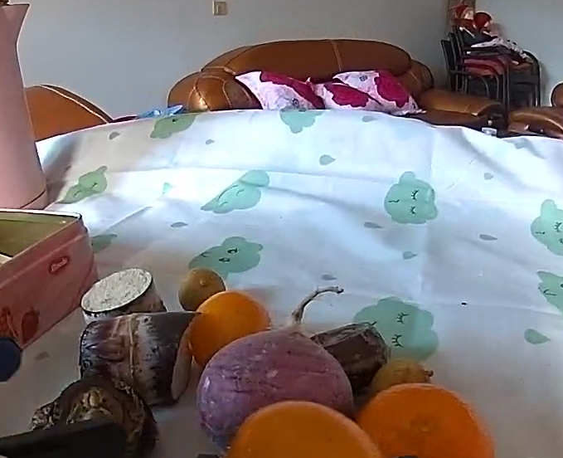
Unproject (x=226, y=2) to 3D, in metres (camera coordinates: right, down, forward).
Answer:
(-0.341, -1.416, 2.930)

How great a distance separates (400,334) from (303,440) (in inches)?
6.06

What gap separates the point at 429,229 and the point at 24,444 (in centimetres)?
31.3

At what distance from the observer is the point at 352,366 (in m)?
0.186

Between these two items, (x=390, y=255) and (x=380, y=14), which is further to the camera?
(x=380, y=14)

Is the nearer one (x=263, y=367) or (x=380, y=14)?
(x=263, y=367)

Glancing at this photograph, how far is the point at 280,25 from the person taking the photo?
322.2 centimetres

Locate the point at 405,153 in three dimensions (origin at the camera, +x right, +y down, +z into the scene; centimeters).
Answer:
(10.6, -6.9, 43.5)

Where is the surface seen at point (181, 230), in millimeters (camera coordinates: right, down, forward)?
(-77, 0, 391)

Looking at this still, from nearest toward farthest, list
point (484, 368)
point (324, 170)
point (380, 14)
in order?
1. point (484, 368)
2. point (324, 170)
3. point (380, 14)

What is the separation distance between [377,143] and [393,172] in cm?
3.3

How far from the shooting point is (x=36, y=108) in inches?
55.31

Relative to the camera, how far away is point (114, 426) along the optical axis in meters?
0.134

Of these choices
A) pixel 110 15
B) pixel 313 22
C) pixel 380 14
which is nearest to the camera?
pixel 110 15

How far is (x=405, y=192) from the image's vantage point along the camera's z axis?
0.419 m

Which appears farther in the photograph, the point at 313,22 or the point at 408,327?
the point at 313,22

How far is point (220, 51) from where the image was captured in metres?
2.991

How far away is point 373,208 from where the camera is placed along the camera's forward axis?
0.403 meters

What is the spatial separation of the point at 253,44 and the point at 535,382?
3.203m

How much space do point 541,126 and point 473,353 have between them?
336.3 centimetres

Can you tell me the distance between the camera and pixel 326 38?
3492 millimetres

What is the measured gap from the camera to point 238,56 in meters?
2.851

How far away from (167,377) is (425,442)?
0.103 m
